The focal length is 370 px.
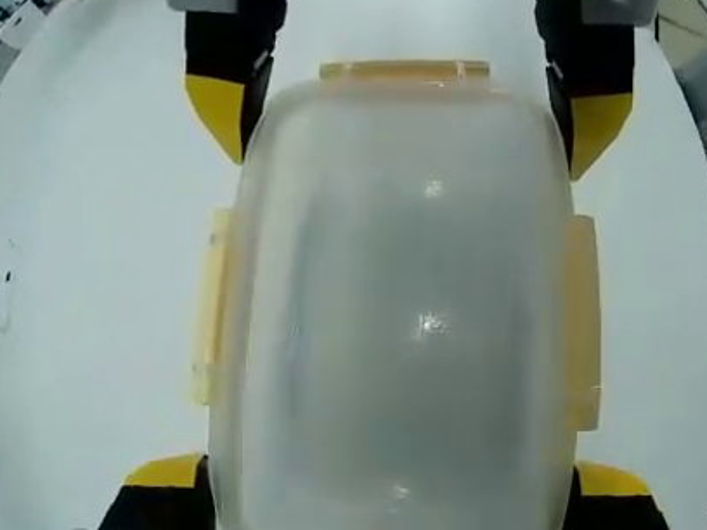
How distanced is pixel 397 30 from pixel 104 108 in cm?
27.4

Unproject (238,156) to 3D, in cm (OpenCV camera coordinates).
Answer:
(-4.0, -3.7, 11.8)

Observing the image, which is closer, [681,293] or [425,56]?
[681,293]

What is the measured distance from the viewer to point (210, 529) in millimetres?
75

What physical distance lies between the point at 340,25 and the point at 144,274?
218 mm

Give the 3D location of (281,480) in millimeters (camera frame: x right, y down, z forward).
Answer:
(-27, 76, 113)

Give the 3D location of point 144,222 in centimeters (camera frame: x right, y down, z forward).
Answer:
(-13.9, -3.0, 21.5)

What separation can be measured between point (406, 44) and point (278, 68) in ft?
0.291

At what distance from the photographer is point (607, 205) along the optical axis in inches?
6.38

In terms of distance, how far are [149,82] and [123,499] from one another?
0.321 m

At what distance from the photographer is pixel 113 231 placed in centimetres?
22.1

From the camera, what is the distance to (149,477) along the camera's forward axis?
7.6cm

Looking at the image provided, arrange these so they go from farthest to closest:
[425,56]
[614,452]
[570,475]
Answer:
[425,56]
[614,452]
[570,475]

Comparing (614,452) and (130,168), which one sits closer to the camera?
(614,452)

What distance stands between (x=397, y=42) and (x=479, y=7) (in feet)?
0.254

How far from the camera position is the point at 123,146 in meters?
0.243

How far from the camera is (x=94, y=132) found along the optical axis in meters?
0.263

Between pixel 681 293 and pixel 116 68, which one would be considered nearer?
pixel 681 293

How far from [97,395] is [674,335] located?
13.83 inches

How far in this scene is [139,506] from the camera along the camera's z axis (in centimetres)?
6.2

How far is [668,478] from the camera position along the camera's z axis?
11.5 centimetres

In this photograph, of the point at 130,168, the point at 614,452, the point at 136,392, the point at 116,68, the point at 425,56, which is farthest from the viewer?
the point at 116,68

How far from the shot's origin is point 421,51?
210 millimetres
